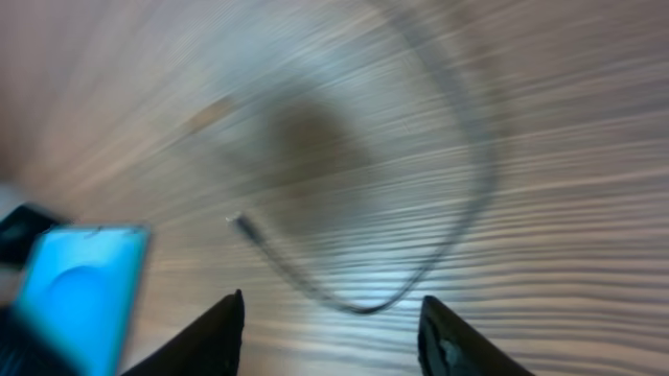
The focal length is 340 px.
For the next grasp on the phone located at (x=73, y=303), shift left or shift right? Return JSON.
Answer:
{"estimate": "left"}
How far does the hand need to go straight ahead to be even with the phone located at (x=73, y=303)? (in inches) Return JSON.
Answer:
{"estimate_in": 2.1}
